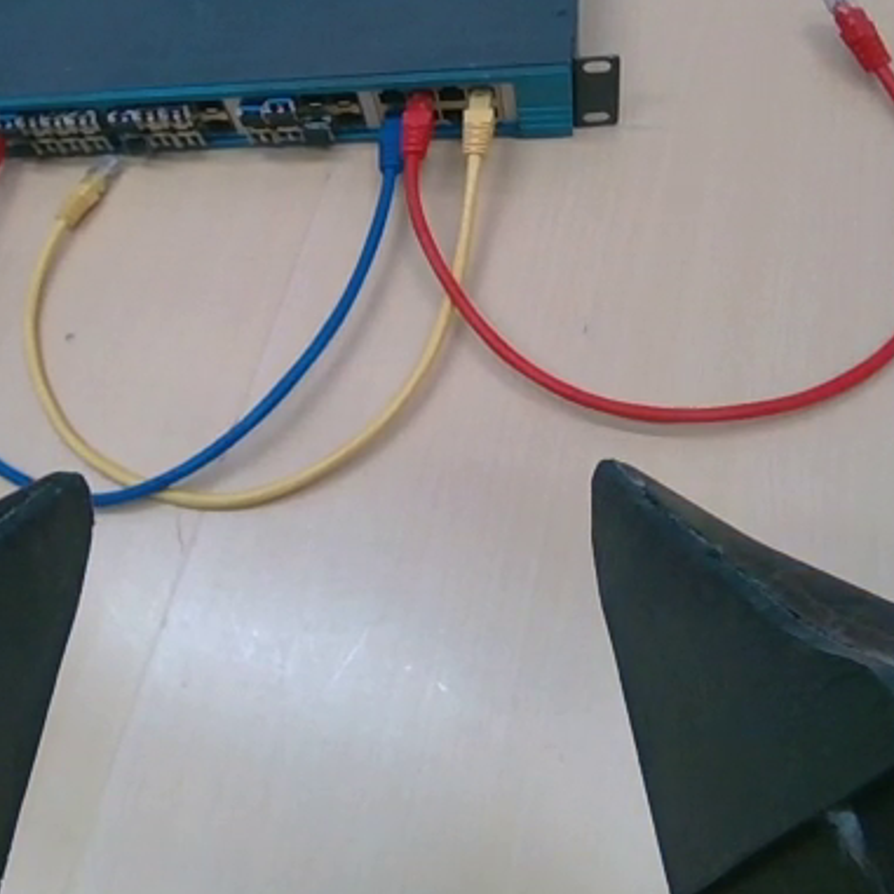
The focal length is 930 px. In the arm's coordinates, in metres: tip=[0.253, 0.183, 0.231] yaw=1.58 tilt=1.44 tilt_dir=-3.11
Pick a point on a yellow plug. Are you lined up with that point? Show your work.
Yellow plug: at (477, 134)
Spot straight below the gripper: (496, 736)
Error right in the image ~ 0.017 m (measured in the arm's xy plane; from this camera angle, the point appears left of the landing spot)
Error up in the image ~ 0.246 m
Image right, in the arm's axes = (cos(yaw), sin(yaw)) = (cos(1.58), sin(1.58)) = (-0.009, 1.000)
Image up, in the arm's axes = (-sin(yaw), cos(yaw)) = (-1.000, -0.009)
Move = error right * image right + error up * image up = 0.017 * (-0.009, 1.000) + 0.246 * (-1.000, -0.009) = (-0.246, 0.015) m
New position = tip + move = (0.253, 0.183) + (-0.246, 0.015) = (0.007, 0.198) m
Distance to move = sqrt((-0.246)**2 + 0.015**2) = 0.246 m
Lined up (within 0.02 m)? 0.246 >= 0.02, so no
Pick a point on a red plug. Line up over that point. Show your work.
Red plug: at (859, 34)
Spot straight below the gripper: (496, 736)
Error right in the image ~ 0.190 m
Error up in the image ~ 0.278 m
Image right, in the arm's axes = (cos(yaw), sin(yaw)) = (cos(1.58), sin(1.58)) = (-0.009, 1.000)
Image up, in the arm's axes = (-sin(yaw), cos(yaw)) = (-1.000, -0.009)
Move = error right * image right + error up * image up = 0.190 * (-0.009, 1.000) + 0.278 * (-1.000, -0.009) = (-0.280, 0.187) m
New position = tip + move = (0.253, 0.183) + (-0.280, 0.187) = (-0.027, 0.370) m
Distance to move = sqrt((-0.280)**2 + 0.187**2) = 0.337 m
Lined up to begin with (within 0.02 m)? 0.337 >= 0.02, so no
